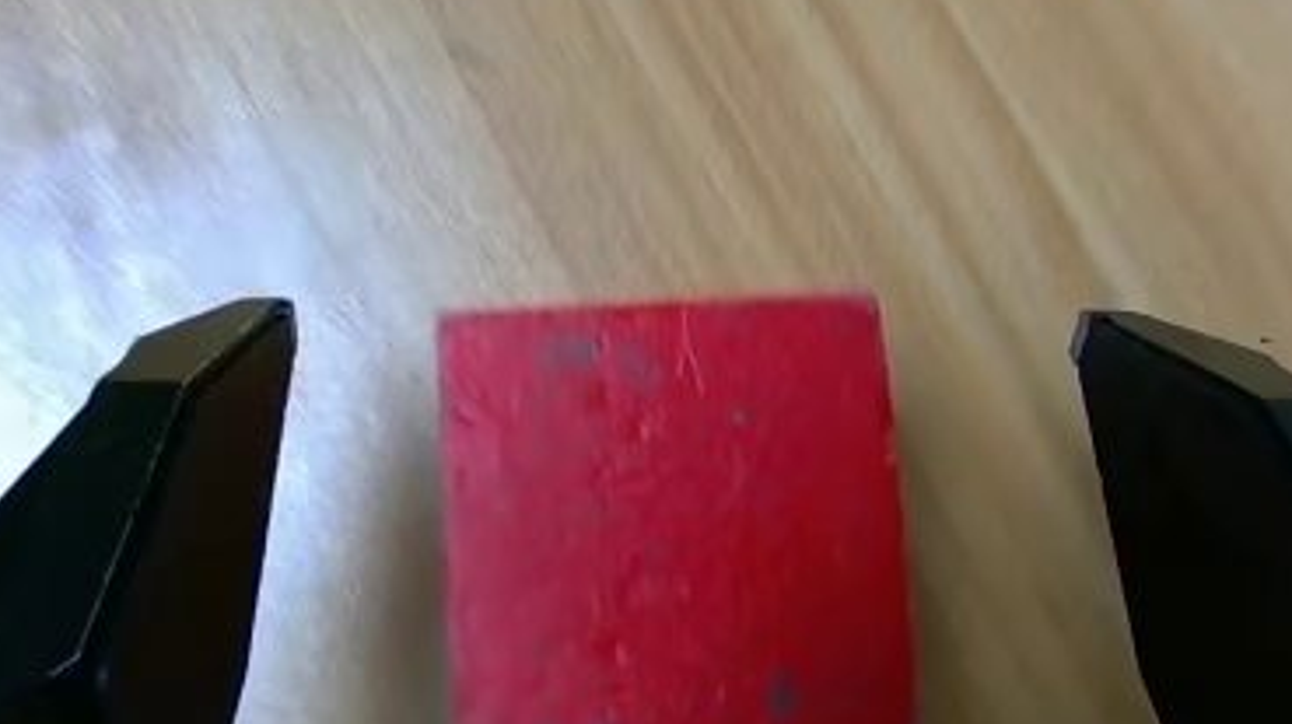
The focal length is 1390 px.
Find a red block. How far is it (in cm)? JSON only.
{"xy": [677, 550], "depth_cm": 12.2}
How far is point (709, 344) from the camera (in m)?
0.126
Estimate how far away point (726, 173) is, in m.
0.167
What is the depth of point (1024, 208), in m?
0.166
